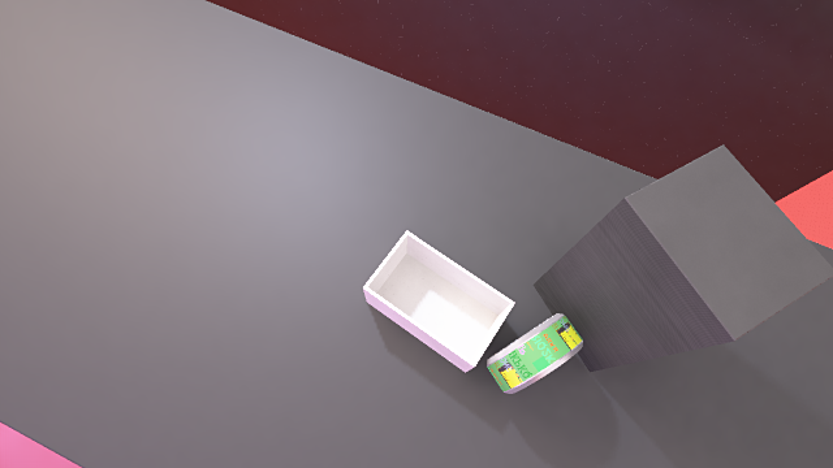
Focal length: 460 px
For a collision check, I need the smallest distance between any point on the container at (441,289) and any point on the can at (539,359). 0.008 m
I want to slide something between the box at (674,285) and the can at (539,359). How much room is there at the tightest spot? 0.008 m
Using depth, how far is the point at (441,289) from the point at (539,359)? 0.133 m
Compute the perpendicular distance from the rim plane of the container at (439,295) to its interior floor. 0.055 m
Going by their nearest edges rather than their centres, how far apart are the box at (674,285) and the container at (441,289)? 0.046 m
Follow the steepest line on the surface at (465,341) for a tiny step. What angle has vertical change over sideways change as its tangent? 0 degrees
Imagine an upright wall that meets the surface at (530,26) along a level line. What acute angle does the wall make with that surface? 0 degrees
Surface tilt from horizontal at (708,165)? 0 degrees
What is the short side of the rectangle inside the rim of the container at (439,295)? 0.063 m
